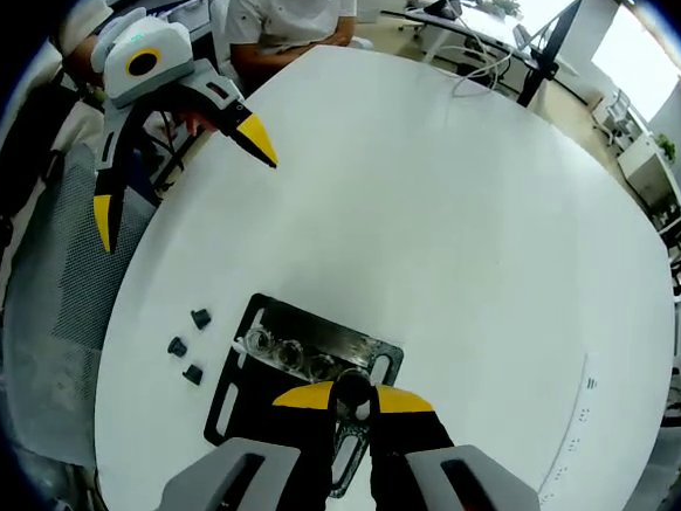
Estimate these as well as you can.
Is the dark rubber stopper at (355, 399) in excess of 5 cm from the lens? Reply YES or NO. YES
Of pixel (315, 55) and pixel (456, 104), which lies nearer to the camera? pixel (456, 104)
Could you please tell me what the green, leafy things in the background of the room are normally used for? They are plants, which are normally used to decorate a room.
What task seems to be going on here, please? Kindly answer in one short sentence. Small dark stoppers seem to be being placed into or taken out of the clear round containers in a black rack.
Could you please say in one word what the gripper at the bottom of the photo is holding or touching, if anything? Stopper
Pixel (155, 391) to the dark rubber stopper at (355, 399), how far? around 22.4 cm
